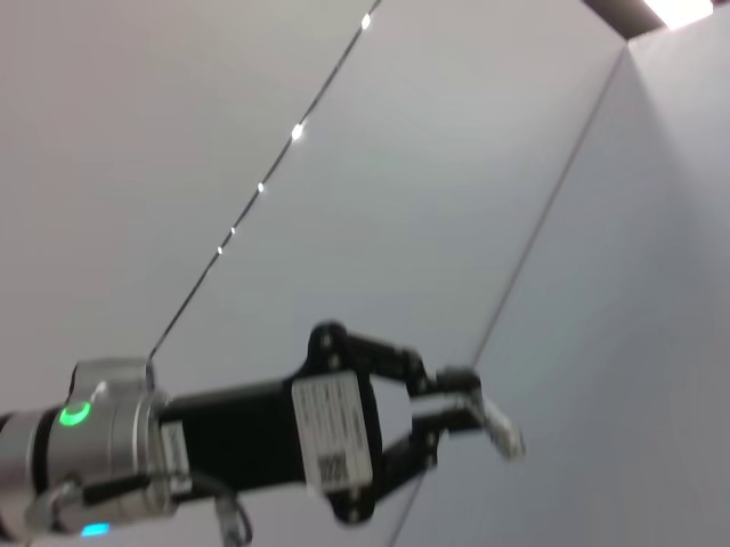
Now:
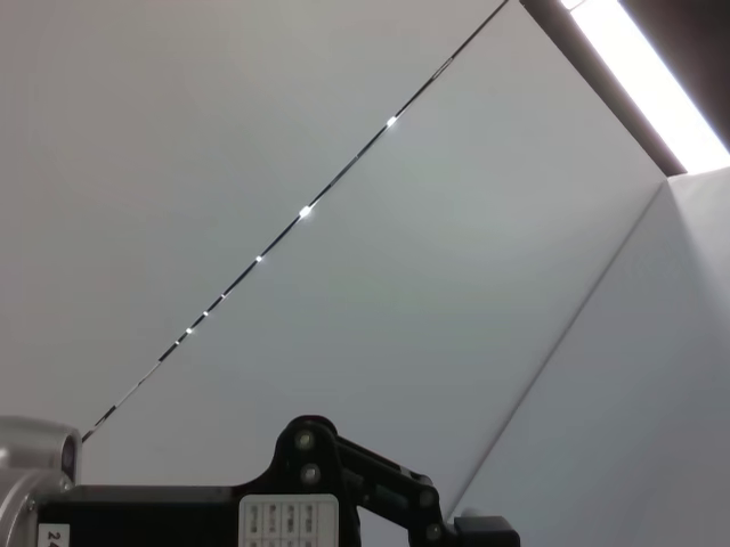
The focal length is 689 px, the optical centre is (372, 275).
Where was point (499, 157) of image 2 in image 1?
[465, 52]
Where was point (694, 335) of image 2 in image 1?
[660, 192]
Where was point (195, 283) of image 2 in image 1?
[208, 219]
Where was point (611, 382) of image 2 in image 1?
[592, 245]
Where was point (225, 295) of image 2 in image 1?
[235, 229]
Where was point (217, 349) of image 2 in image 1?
[239, 274]
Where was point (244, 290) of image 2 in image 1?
[252, 218]
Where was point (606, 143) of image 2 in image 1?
[566, 19]
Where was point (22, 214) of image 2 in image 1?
[44, 183]
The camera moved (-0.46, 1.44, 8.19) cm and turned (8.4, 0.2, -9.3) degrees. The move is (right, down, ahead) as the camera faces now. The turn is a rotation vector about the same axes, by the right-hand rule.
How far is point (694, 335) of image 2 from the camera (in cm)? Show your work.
Same point in image 1: (660, 192)
Lens distortion: small
Without the rotation = (660, 192) rotated by (-8.4, -0.2, 9.3) degrees = (658, 340)
Parallax in x = 658 - 694 = -36 px
Pixels from centre = 658 - 372 = 286 px
Depth = (focal length × move right - pixels from centre × move ahead) / parallax = (689 × (-0.46) - 286 × 8.19) / (-36) = (-316.94 - 2342.34) / (-36) = -2659.28 / (-36) = 73.9 cm
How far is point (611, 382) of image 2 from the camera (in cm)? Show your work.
Same point in image 1: (592, 245)
Lens distortion: small
Without the rotation = (592, 245) rotated by (-8.4, -0.2, 9.3) degrees = (585, 382)
Parallax in x = 585 - 611 = -26 px
Pixels from centre = 585 - 372 = 213 px
Depth = (focal length × move right - pixels from centre × move ahead) / parallax = (689 × (-0.46) - 213 × 8.19) / (-26) = (-316.94 - 1744.47) / (-26) = -2061.41 / (-26) = 79.3 cm
